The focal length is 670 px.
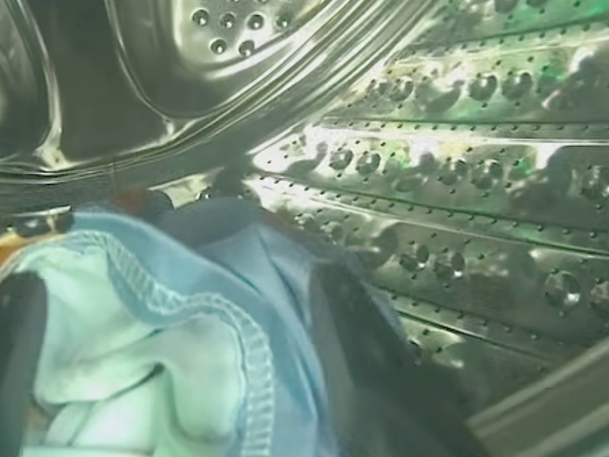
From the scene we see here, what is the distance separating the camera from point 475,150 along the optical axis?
0.316 metres

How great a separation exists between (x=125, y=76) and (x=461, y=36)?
0.176m

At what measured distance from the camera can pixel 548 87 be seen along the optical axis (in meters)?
0.299

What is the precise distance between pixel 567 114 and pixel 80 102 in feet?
0.796

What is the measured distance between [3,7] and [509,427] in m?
0.285

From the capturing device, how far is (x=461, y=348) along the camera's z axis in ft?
0.923

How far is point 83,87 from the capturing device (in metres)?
0.353

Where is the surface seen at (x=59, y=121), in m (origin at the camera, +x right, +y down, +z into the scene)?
(-0.140, -0.061, 0.364)

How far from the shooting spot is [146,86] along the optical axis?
36.4cm

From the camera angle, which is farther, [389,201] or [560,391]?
[389,201]

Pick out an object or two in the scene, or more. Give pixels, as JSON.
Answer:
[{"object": "clothes", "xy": [142, 453]}]

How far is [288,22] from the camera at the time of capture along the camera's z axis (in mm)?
371

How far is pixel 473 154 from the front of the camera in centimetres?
31.5

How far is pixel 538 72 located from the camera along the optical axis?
0.305 metres

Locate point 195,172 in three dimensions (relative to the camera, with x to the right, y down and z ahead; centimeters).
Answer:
(-6.5, -3.3, 39.2)

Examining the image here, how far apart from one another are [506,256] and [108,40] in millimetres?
218

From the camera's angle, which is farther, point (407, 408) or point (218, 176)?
point (218, 176)
